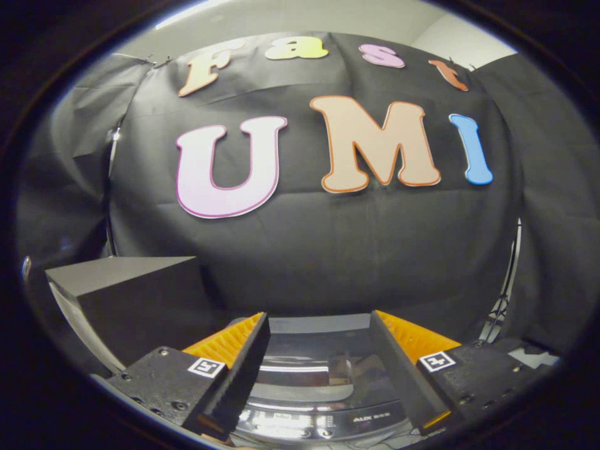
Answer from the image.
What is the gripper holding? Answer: Nothing
What's the depth of pixel (473, 312) in this frame? Answer: 458 mm
How far does the camera sit from pixel (263, 131)? Answer: 449 mm
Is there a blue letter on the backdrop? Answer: Yes, there is a blue letter on the right side.
What is the distance between the camera and pixel (153, 163)? Answer: 446 mm
Range to the small square marker at (207, 367)? Answer: 62 mm
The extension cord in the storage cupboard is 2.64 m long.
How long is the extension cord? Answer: 2.64 m
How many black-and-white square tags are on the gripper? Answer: Two tags
